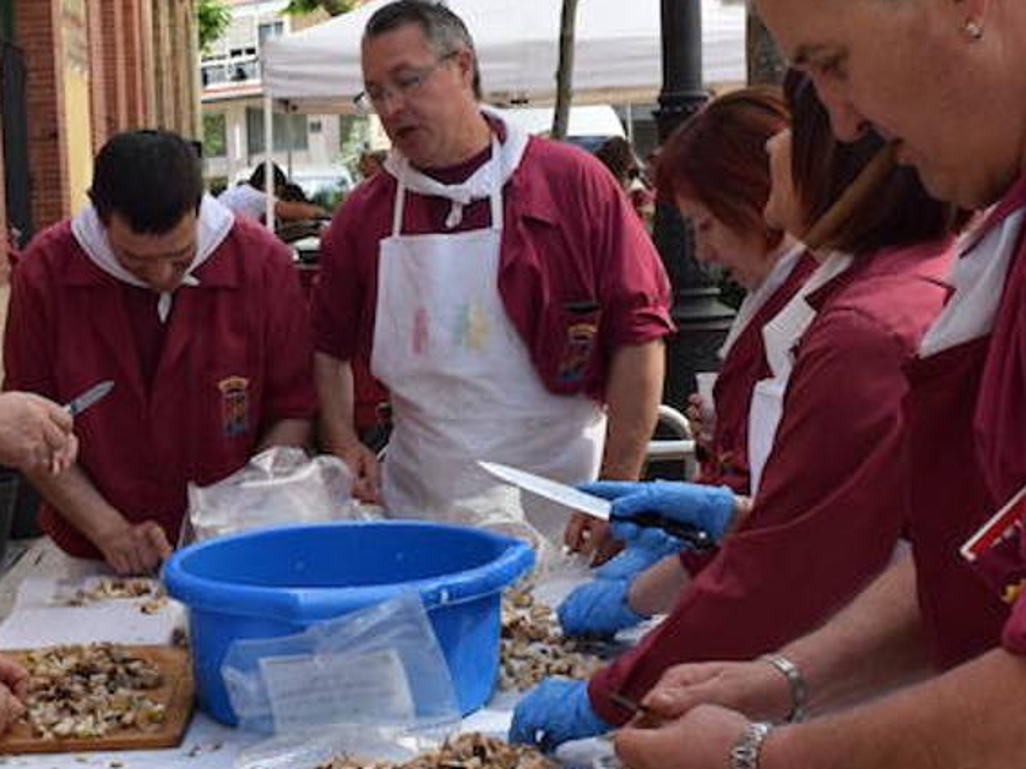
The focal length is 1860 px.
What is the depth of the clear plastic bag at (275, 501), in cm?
404.3
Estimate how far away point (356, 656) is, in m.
2.885
